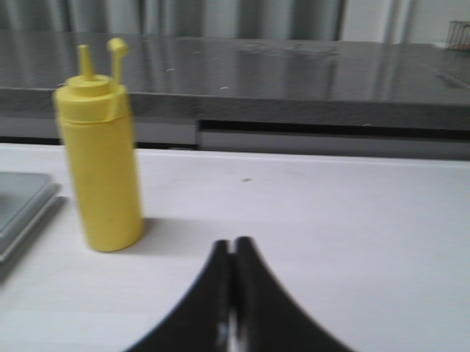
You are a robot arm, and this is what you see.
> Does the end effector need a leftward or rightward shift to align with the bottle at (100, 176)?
Pretty sure it's left.
